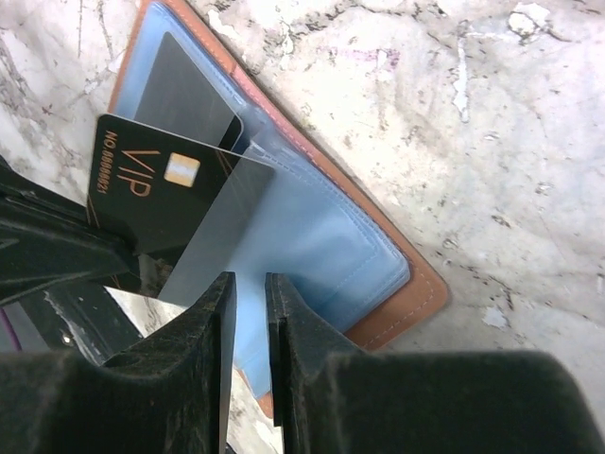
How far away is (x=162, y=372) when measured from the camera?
2.38 inches

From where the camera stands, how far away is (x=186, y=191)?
135mm

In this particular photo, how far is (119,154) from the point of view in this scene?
0.120m

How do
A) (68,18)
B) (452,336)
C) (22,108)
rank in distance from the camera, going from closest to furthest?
1. (452,336)
2. (68,18)
3. (22,108)

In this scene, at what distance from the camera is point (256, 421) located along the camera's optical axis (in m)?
0.190

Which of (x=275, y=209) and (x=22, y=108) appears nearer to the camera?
(x=275, y=209)

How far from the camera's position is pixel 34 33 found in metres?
0.225

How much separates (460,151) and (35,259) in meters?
0.142

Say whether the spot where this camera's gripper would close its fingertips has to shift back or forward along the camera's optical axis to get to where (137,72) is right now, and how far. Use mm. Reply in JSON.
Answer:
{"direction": "forward", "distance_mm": 23}

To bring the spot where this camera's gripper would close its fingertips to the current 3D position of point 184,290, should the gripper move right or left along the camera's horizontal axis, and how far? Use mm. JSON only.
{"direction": "left", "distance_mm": 31}

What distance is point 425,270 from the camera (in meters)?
0.122

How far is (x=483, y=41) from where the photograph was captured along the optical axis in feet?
0.332

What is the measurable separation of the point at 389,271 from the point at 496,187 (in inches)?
1.48

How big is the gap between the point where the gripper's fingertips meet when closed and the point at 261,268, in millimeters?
6

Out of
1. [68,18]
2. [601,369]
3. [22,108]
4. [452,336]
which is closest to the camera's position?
[601,369]

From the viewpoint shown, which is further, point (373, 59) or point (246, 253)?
point (246, 253)

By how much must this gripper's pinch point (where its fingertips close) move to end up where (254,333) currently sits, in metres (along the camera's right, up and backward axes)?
(-0.001, -0.024, -0.017)

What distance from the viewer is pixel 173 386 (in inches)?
2.05

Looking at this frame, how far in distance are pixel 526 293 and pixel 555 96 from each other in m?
0.049

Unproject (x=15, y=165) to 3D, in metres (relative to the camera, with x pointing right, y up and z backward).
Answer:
(-0.215, 0.046, -0.289)

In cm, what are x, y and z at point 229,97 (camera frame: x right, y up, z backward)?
(-2.6, 4.5, -14.3)

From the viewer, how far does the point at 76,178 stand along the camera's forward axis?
237 mm

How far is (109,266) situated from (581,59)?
0.487 feet

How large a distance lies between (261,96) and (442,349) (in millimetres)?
100

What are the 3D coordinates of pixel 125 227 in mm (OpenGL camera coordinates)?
(-63, 0, -141)

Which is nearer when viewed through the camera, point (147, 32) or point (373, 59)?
point (373, 59)

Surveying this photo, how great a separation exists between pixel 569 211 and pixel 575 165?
0.035 ft
